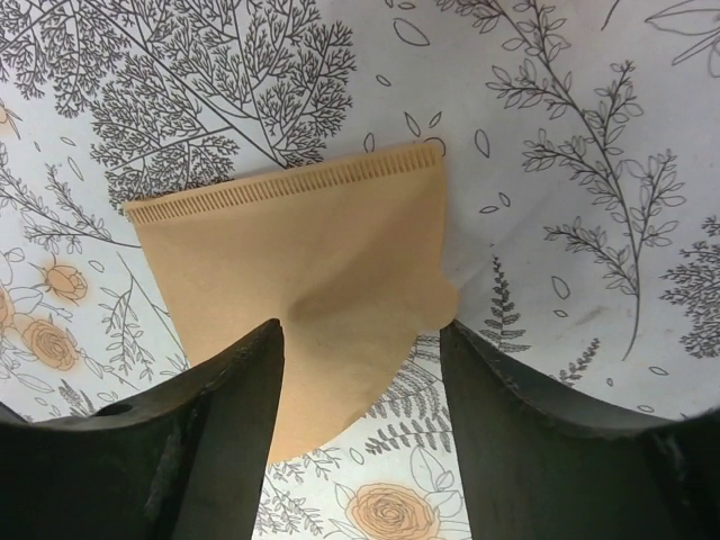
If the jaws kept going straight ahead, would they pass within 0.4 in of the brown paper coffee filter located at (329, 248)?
no
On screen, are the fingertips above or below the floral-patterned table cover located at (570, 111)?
below
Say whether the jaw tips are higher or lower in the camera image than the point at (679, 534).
higher
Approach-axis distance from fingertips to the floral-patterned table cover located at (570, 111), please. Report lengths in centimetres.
2.9 cm
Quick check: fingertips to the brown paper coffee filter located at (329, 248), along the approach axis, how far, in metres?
0.021 m
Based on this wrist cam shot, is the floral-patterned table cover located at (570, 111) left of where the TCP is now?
no
